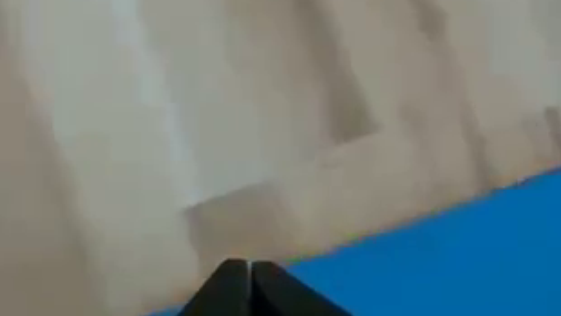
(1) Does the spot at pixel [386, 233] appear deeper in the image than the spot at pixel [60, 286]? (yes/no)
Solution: yes
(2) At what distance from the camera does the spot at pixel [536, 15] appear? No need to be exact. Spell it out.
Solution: twenty-nine centimetres
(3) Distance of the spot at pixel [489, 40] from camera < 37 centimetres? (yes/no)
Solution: yes
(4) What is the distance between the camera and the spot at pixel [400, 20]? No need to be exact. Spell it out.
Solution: twenty-six centimetres
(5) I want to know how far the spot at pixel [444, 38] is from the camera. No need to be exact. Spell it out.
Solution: twenty-seven centimetres
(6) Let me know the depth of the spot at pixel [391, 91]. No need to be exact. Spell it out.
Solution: twenty-six centimetres
